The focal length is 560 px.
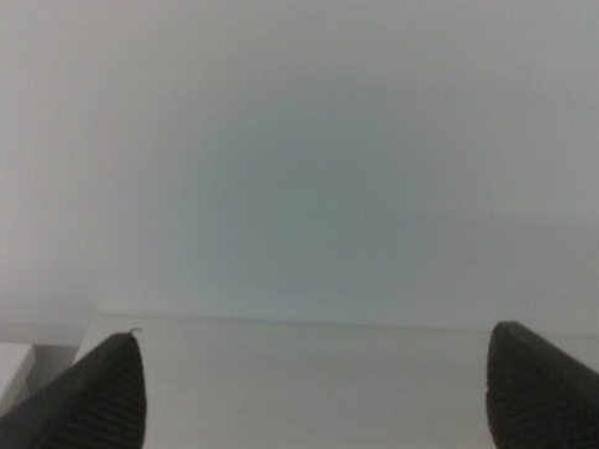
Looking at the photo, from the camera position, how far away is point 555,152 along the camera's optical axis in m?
0.610

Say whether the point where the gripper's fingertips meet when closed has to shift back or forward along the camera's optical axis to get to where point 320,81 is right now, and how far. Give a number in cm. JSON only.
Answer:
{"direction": "forward", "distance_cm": 45.0}

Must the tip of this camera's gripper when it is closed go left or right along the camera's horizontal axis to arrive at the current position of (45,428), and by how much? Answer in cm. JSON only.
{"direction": "left", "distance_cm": 4.0}

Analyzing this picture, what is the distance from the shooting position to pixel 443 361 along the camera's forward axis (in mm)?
684

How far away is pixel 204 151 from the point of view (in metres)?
0.605

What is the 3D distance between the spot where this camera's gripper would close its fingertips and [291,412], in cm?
51.3

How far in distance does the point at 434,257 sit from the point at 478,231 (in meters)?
0.059

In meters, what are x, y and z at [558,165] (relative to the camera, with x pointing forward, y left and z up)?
(0.618, -0.281, 0.064)

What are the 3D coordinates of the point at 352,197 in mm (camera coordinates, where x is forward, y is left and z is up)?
(634, -59, 30)

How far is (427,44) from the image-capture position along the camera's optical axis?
0.553 meters

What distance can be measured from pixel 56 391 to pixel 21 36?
0.549 m

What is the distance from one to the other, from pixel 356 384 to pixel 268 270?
0.549 ft

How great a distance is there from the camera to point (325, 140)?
60.0 centimetres

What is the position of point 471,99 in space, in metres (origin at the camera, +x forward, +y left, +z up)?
(0.580, -0.175, 0.128)

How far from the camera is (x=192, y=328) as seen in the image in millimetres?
703

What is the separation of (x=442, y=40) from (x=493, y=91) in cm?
7.7

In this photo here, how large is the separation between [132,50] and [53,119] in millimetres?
115

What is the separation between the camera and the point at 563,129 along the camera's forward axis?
0.597 m

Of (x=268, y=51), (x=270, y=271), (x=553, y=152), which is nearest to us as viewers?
(x=268, y=51)

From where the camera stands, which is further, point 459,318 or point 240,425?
point 459,318

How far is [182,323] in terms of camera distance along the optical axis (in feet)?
2.331

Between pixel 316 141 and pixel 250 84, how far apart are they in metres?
0.091

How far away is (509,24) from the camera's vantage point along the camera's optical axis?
0.545 m

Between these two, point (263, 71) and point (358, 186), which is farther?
point (358, 186)

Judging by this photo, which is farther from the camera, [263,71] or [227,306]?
[227,306]

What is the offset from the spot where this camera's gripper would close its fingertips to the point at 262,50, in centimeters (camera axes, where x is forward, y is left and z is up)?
(43.4, 3.9, 20.2)

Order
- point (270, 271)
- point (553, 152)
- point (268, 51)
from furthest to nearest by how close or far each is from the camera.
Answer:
point (270, 271)
point (553, 152)
point (268, 51)
